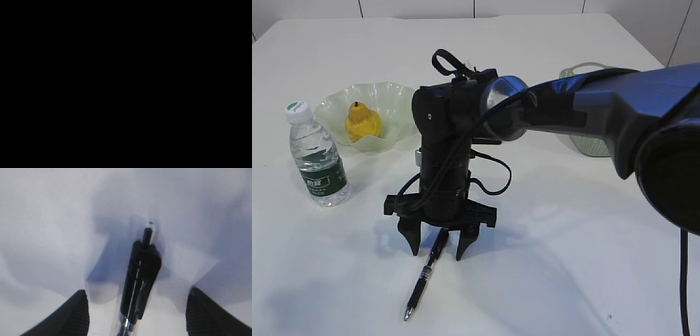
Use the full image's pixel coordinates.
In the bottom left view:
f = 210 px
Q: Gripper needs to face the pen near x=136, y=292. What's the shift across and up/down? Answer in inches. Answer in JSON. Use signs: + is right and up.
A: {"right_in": 0.0, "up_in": 0.3}
